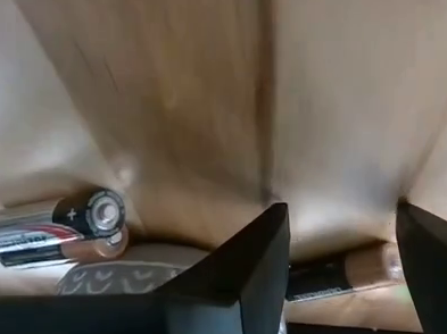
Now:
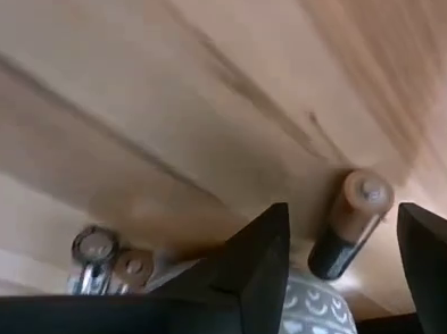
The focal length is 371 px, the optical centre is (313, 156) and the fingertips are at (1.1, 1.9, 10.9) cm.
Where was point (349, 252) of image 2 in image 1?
[337, 294]
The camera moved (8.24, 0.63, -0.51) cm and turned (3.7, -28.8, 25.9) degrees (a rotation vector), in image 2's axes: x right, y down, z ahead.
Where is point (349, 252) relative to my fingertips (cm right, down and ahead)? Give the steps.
In image 1: (337, 294)
Lens distortion: small
Without the rotation = (337, 294) rotated by (-3.7, 28.8, -25.9) degrees = (634, 278)
Shift in x = 634 - 349 = 285 px
Pixels from centre = 634 - 313 = 321 px
Depth = (focal length * move right - pixels from centre * move ahead) / shift = (371 * 8.24 - 321 * (-0.51)) / 285 = (3057.04 - (-163.71)) / 285 = 3220.75 / 285 = 11.3 cm
Right of the camera = (x - centre x) * depth / focal length = (349 - 313) * 11.3 / 371 = 1.1 cm
Down from the camera = (y - centre y) * depth / focal length = (252 - 156) * 11.3 / 371 = 2.9 cm
From the fingertips = (right, down, depth) - fingertips = (1.1, 2.9, 11.3) - (1.1, 1.9, 10.9) = (0.0, 1.0, 0.4) cm
Between the fingers? maybe
